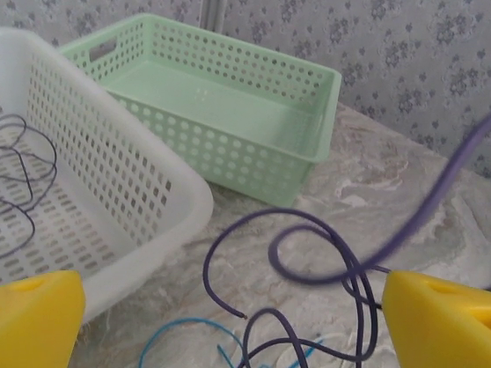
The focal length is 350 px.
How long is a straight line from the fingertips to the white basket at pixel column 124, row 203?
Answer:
227 millimeters away.
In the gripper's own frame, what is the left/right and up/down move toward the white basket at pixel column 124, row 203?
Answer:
It's 94 millimeters to the left and 92 millimeters down.
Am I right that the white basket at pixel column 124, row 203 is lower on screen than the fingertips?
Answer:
No.
